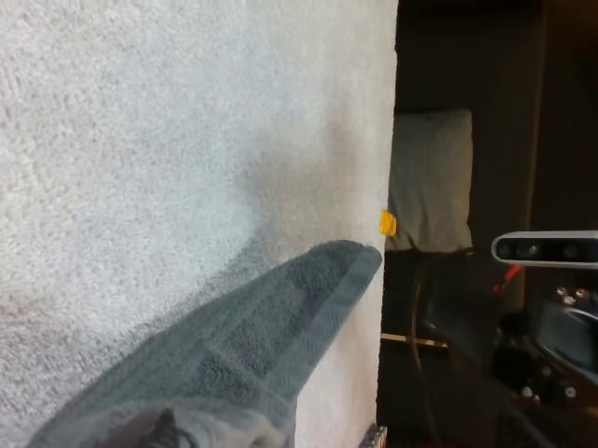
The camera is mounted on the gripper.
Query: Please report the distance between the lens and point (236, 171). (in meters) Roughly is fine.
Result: 0.32 m
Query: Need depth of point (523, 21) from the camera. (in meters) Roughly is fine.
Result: 1.14 m
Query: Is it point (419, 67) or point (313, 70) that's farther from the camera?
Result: point (419, 67)
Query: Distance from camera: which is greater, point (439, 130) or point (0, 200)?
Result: point (439, 130)
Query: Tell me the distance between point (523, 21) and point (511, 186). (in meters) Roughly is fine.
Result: 0.33 m
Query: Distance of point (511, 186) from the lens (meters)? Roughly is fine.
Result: 1.17 m
